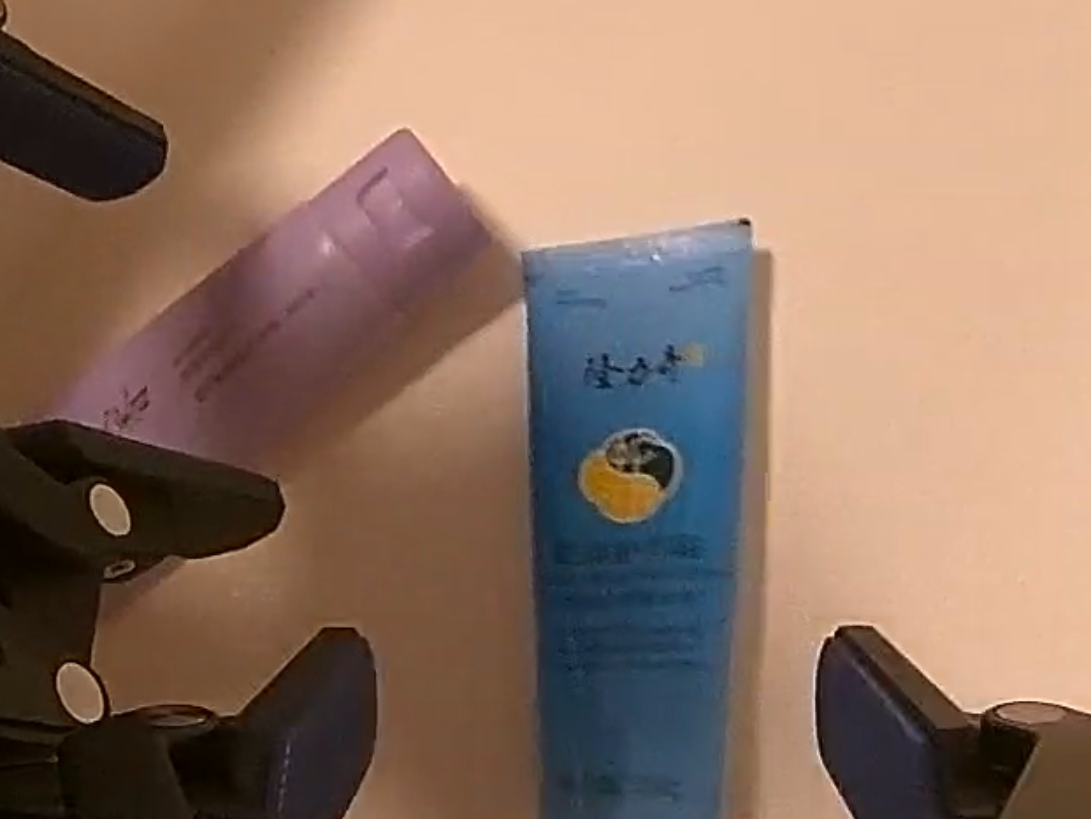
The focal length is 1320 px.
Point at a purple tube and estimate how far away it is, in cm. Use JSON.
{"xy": [306, 318], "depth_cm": 23.2}
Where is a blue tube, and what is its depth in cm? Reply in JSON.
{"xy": [631, 531], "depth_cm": 21.9}
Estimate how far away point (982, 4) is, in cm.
26.5
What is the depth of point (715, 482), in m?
0.222
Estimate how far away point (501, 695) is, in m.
0.226
